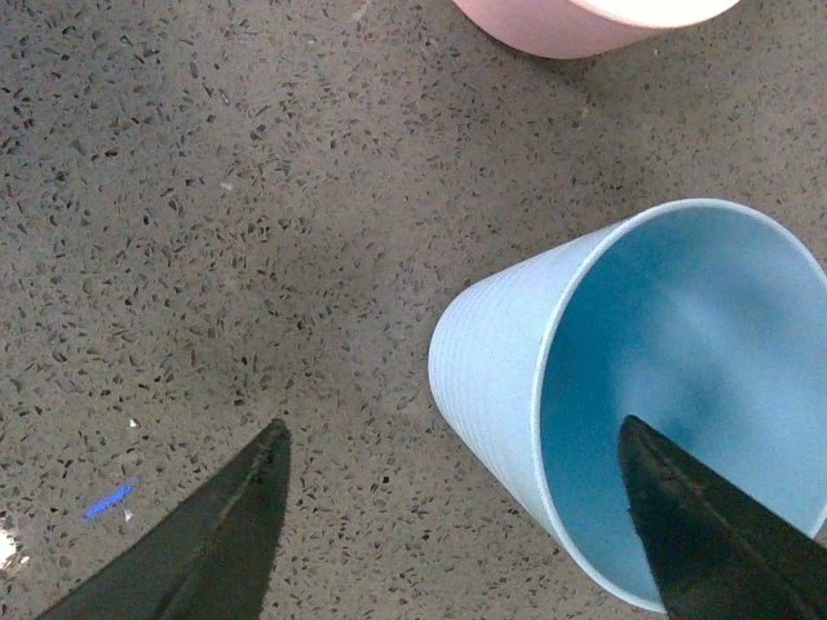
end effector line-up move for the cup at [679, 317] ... 6.0 cm right; 0.3 cm up
